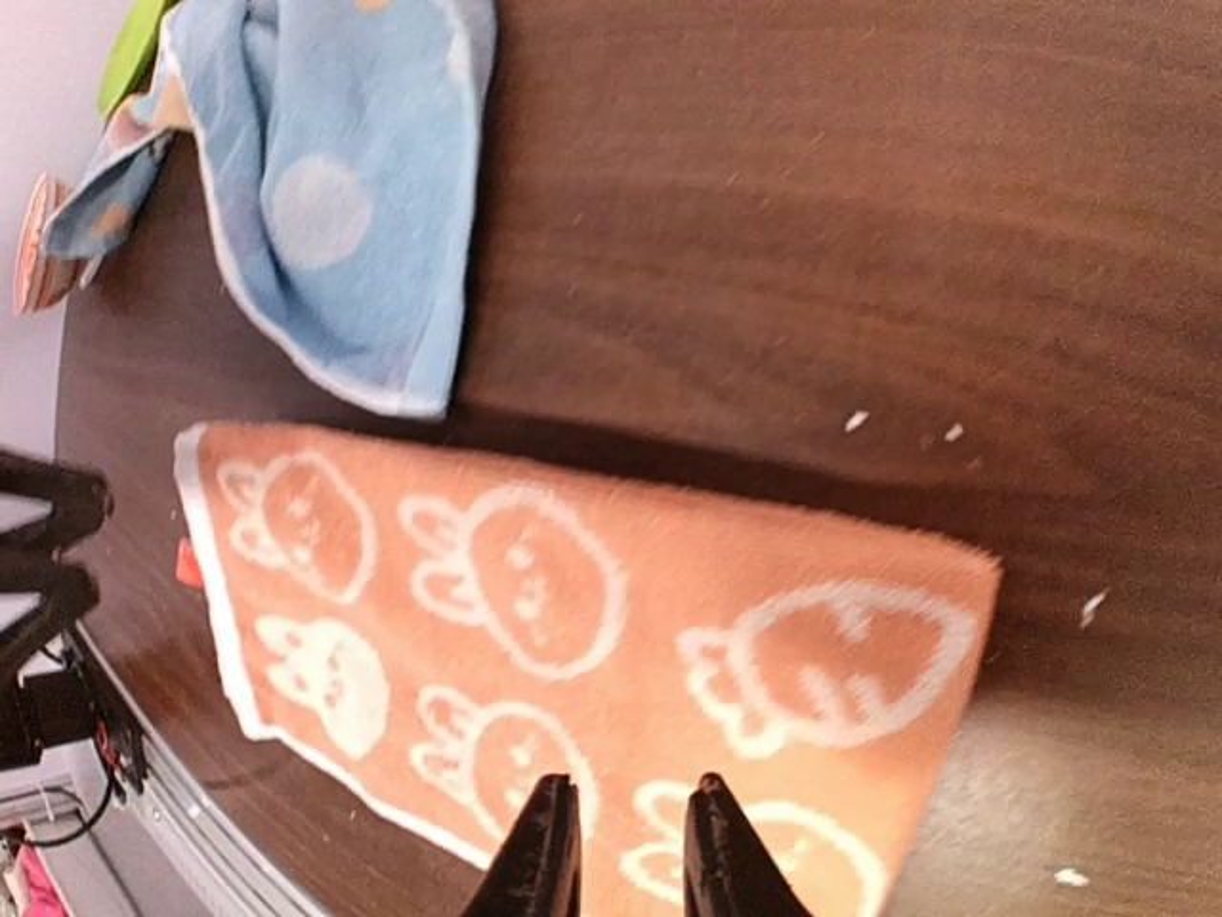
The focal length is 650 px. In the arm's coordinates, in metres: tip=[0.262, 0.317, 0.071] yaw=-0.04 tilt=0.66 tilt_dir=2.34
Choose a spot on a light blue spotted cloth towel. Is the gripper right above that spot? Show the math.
Light blue spotted cloth towel: at (333, 113)
Going straight down, the gripper lands at: (733, 711)
Error right in the picture ~ -0.135 m
Error up in the picture ~ 0.181 m
Picture right, in the arm's axes = (cos(yaw), sin(yaw)) = (cos(-0.04), sin(-0.04)) = (0.999, -0.040)
Picture up, in the arm's axes = (-sin(yaw), cos(yaw)) = (0.040, 0.999)
Move = error right * picture right + error up * picture up = -0.135 * (0.999, -0.040) + 0.181 * (0.040, 0.999) = (-0.128, 0.186) m
Goal = tip + move = (0.262, 0.317) + (-0.128, 0.186) = (0.134, 0.503) m
Length of the move = sqrt((-0.128)**2 + 0.186**2) = 0.226 m
Lined up (within 0.02 m)? 0.226 >= 0.02, so no
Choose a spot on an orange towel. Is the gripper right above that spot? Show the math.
Orange towel: at (451, 625)
Going straight down, the gripper lands at: (733, 711)
Error right in the picture ~ -0.078 m
Error up in the picture ~ 0.012 m
Picture right, in the arm's axes = (cos(yaw), sin(yaw)) = (cos(-0.04), sin(-0.04)) = (0.999, -0.040)
Picture up, in the arm's axes = (-sin(yaw), cos(yaw)) = (0.040, 0.999)
Move = error right * picture right + error up * picture up = -0.078 * (0.999, -0.040) + 0.012 * (0.040, 0.999) = (-0.077, 0.015) m
Goal = tip + move = (0.262, 0.317) + (-0.077, 0.015) = (0.185, 0.332) m
Length of the move = sqrt((-0.077)**2 + 0.015**2) = 0.078 m
Lined up (within 0.02 m)? 0.078 >= 0.02, so no
